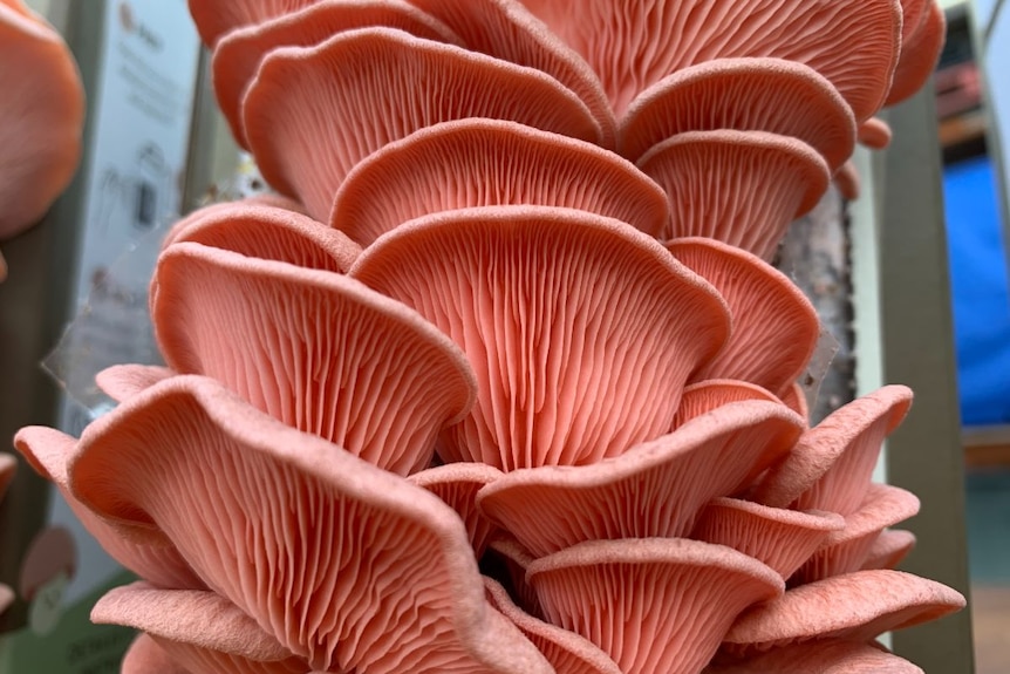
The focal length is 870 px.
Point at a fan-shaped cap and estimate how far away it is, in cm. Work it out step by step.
Pixel: (554, 326)
Opposite edges: (368, 249), (681, 382)
Apparent size = √((681 − 368)² + (382 − 249)²) = 340 px
True size ≈ 5.6 cm
Distance from the camera = focal length × true size / apparent size = 870 × 5.6 / 340 = 14.3 cm
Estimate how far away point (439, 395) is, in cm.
13.6
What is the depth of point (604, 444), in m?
0.15
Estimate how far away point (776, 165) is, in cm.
15.9
